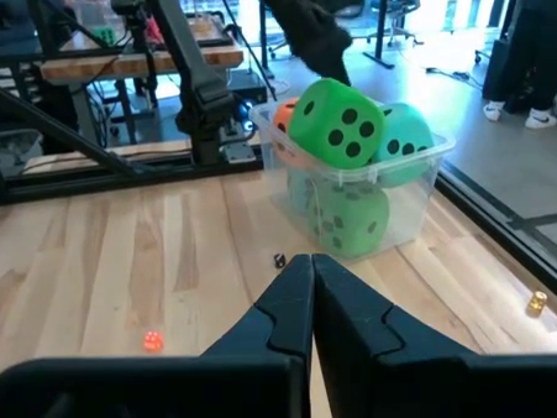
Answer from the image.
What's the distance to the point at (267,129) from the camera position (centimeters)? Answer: 53.6 centimeters
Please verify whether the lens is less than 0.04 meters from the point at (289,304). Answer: no
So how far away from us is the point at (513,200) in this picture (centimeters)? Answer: 216.0 centimeters
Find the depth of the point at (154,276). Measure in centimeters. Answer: 51.8 centimeters
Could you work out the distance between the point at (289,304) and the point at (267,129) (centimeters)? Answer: 47.8 centimeters
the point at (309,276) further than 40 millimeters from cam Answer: yes
